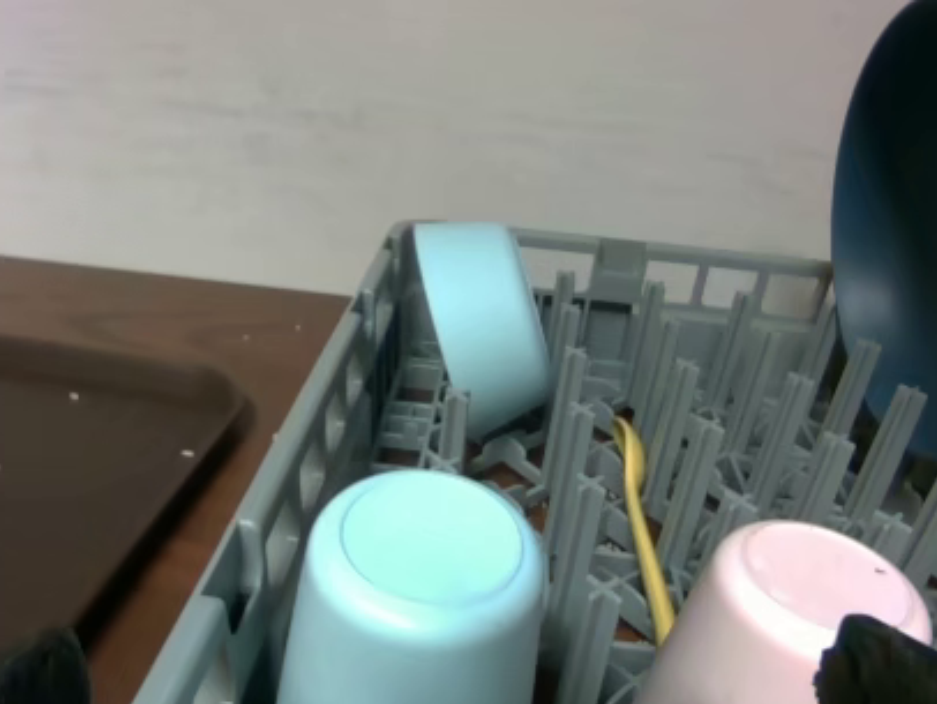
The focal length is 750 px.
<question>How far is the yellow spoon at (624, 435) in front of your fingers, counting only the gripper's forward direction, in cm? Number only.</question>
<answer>29.4</answer>
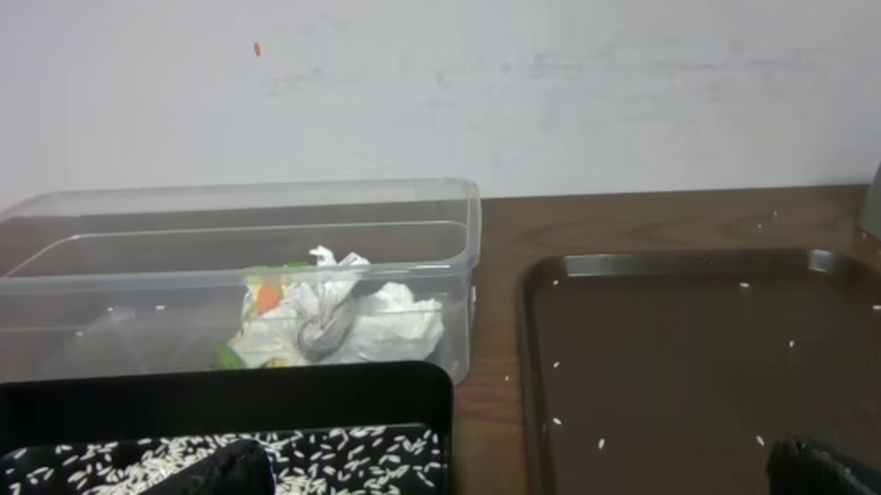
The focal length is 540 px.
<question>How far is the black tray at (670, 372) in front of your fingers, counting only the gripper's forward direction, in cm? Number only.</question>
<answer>22.4</answer>
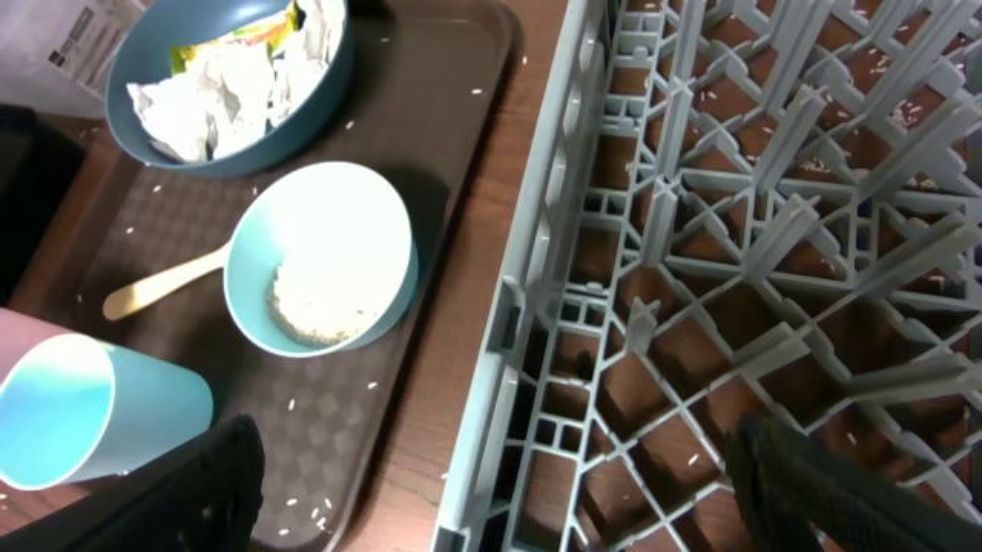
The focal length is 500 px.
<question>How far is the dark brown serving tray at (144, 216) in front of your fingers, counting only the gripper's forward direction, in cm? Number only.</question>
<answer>30.2</answer>
